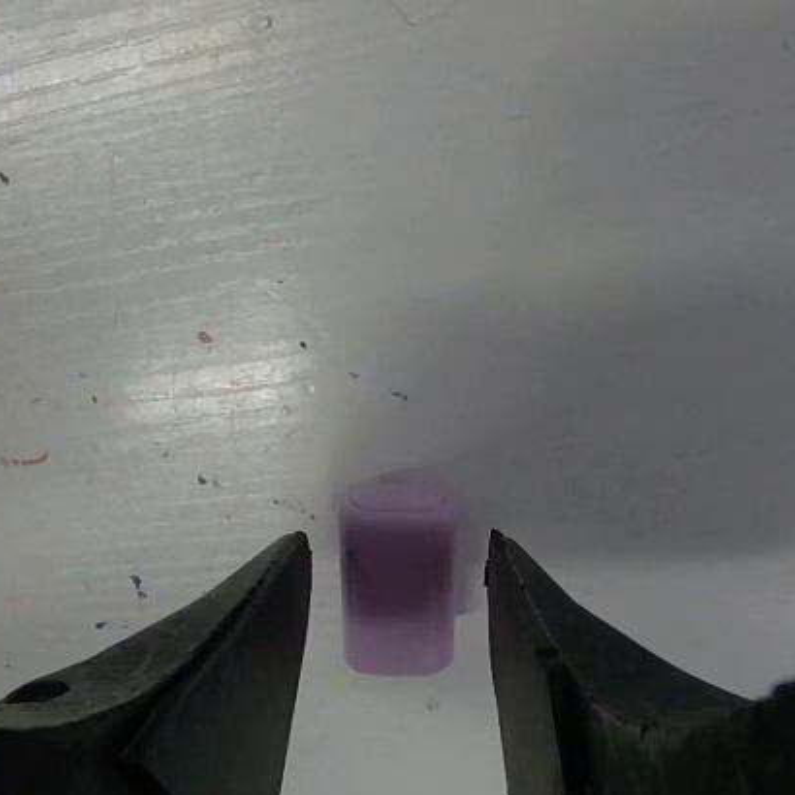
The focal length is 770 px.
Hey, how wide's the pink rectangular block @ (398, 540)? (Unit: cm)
2.4 cm.

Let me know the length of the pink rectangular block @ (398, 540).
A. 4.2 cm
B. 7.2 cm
A

